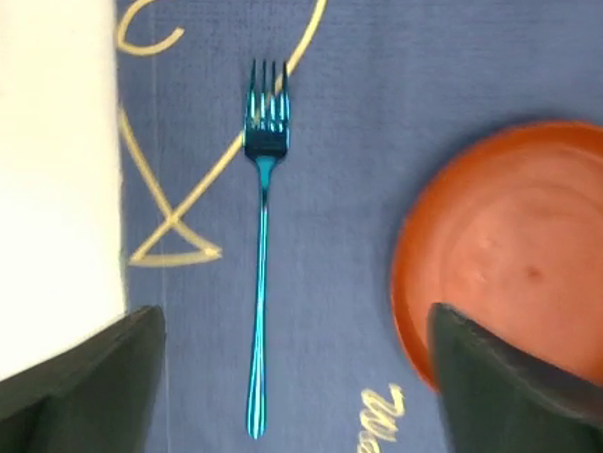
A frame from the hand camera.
Quick one: depth of the fork at 263,275, in mm? Digits only.
305
Which lies at a shorter distance from the camera: the spot at 78,92 or the spot at 79,416?
spot at 79,416
distance camera the spot at 267,299
Report lengths in mm. Digits only.
308
Give me the depth of the spot at 186,239. Report lengths in mm. Digits only.
298
what is distance of the spot at 482,109 to the camera
Report lengths in mm. Digits only.
299
Depth comparison between the spot at 239,2 and the spot at 403,445: which is farther?
spot at 403,445
